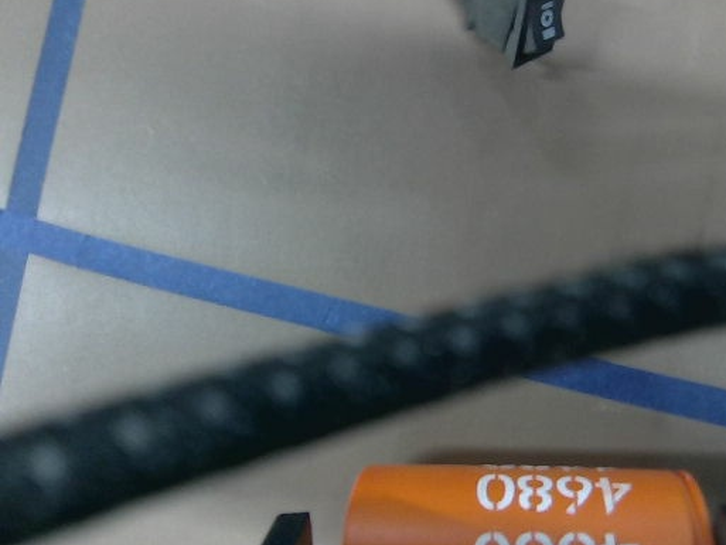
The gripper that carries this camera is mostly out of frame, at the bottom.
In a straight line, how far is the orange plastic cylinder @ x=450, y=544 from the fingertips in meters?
0.026

